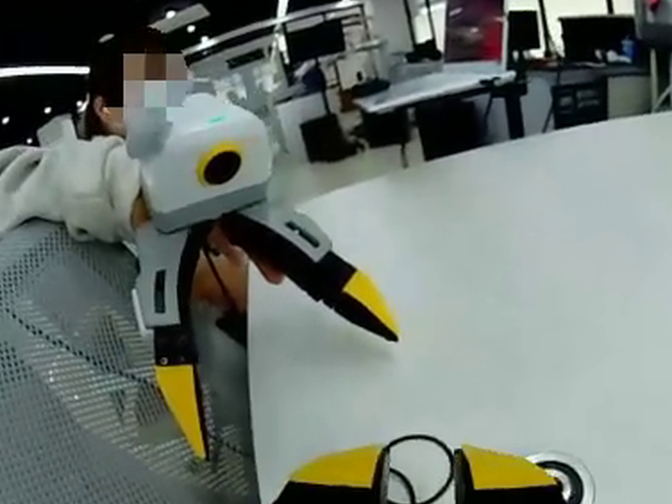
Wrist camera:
Looking at this photo, what's the depth of the point at (x=562, y=224), in millimeters? Roughly is fine. Leave out the unit.
312
How far apart, point to point, are the point at (x=347, y=142) and the point at (x=485, y=285), in millimeters? Roughly is fine. Leave out the unit.
3111
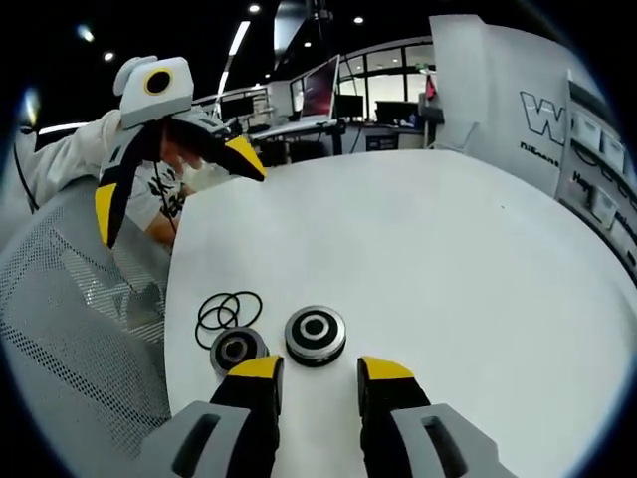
Looking at this photo, what's the depth of the point at (x=378, y=243), in millimeters? Roughly is fine. Leave out the unit.
236
How far apart, point to point, are the point at (x=347, y=247) and the point at (x=360, y=85), in millimeters? Roughly is fine. Leave out the unit.
3843
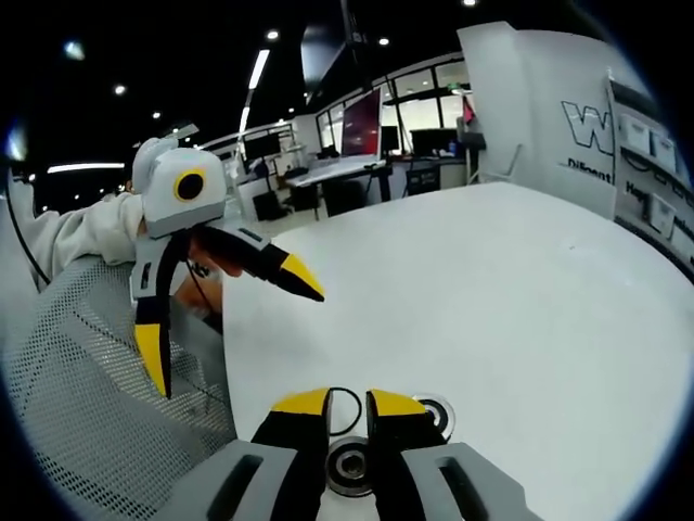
Looking at this photo, what's the depth of the point at (x=446, y=110), in millimeters? Roughly is fine. Leave out the unit.
2162
How far apart, point to point, are the point at (x=453, y=256) and the point at (x=446, y=110), in millimeters? Roughly is fine. Leave out the unit.
2986
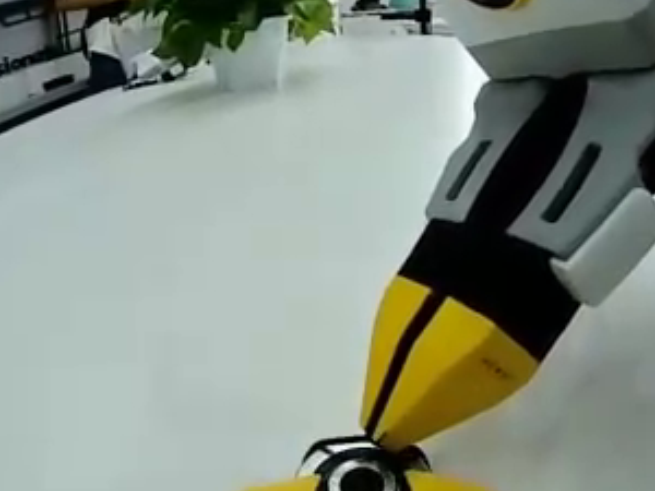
Looking at this photo, what's the depth of the point at (x=444, y=459), in millimeters? Roughly is fine. Leave out the unit.
145
How far apart, point to point, are the point at (x=88, y=204) and the point at (x=3, y=101), in millimeters? Roughly is fine. Leave out the unit.
2247
